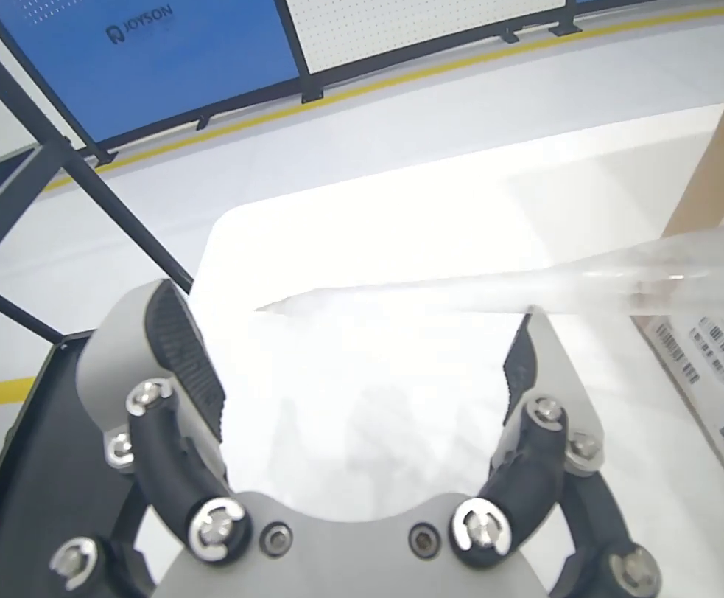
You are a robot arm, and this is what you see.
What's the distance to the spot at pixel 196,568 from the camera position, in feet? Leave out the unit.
0.2
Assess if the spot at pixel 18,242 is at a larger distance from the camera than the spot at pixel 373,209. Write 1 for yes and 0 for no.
1
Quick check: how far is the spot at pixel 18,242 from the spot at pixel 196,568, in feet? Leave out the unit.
8.7
